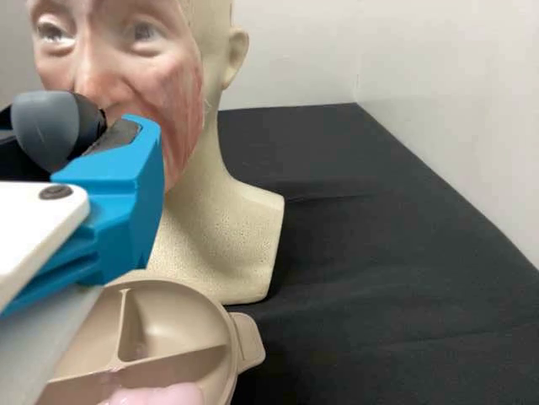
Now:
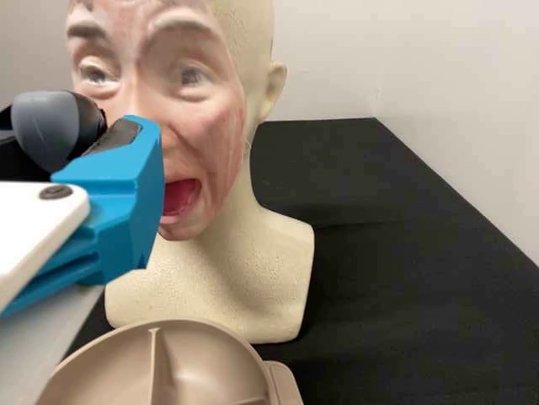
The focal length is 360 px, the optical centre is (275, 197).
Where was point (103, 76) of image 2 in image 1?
[59, 33]
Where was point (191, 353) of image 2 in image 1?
[161, 311]
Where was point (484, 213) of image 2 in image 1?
[453, 186]
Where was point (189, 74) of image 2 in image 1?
[142, 29]
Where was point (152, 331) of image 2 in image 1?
[123, 291]
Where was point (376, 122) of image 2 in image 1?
[357, 107]
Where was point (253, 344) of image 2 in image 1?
[223, 305]
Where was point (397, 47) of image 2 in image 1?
[375, 31]
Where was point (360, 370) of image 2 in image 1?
[324, 324]
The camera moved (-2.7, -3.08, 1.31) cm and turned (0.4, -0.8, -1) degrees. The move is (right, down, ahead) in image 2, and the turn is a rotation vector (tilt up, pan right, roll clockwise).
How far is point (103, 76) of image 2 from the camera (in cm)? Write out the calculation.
Same point in image 1: (59, 33)
Lens distortion: too large to triangulate
Depth by eye: about 22.0 cm
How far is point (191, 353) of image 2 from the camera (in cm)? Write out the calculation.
Same point in image 1: (161, 311)
Lens distortion: small
Without the rotation = (161, 311) rotated by (-0.4, 0.8, 1) degrees = (164, 311)
Parallax in y = 311 - 353 = -42 px
Pixels from centre = 311 - 197 = 114 px
Depth = (focal length * move down - pixels from centre * move ahead) / parallax = (360 * (-3.08) - 114 * 1.31) / (-42) = (-1108.8 - 149.34) / (-42) = -1258.14 / (-42) = 30.0 cm
